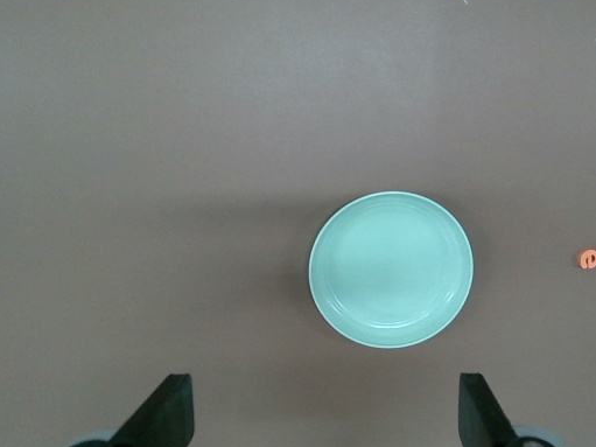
Query: How broad is the green plate? Tell me briefly.
Result: The green plate: about 197 millimeters.
